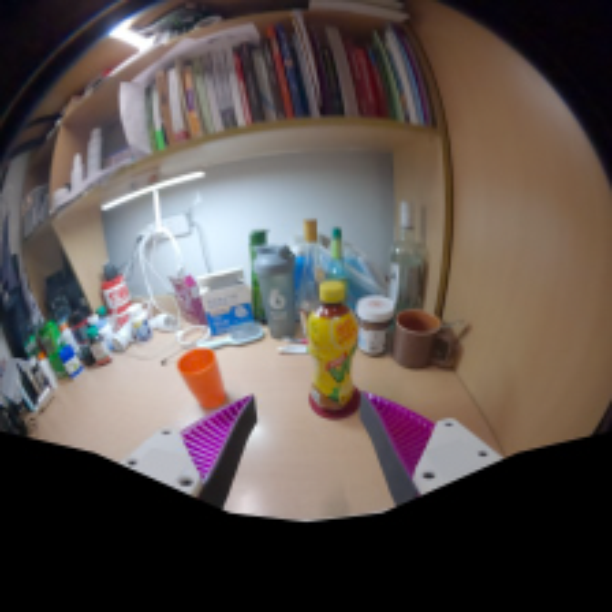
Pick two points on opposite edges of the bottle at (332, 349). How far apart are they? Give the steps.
Actual size ≈ 5.8 cm
Edges: (310, 349), (353, 349)
Size in pixels = 353 − 310 = 43 px
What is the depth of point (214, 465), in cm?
7.1
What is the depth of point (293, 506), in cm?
22.0
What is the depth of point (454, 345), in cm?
42.3
